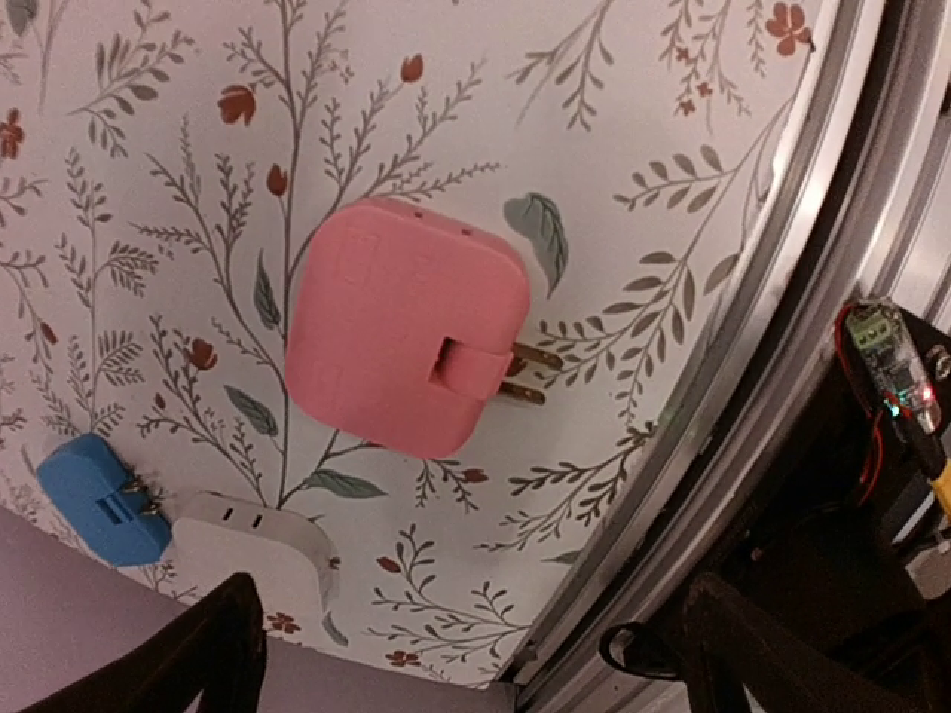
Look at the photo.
**Question:** Looking from the camera, should the label 'the white adapter is on the left of the pink square plug at (404, 327)' be rejected?
**Answer:** no

**Question:** Pick the item nearer the photo's right edge: the white adapter or the pink square plug at (404, 327)?
**Answer:** the pink square plug

**Question:** In top-left-origin pixel coordinates, is the y of the pink square plug at (404, 327) minus the y of the white adapter negative or positive?
**Answer:** negative

**Question:** If you counted objects on each side of the photo's vertical midline, which side's count, left or right, would include the blue plug at (97, 498)?
**Answer:** left

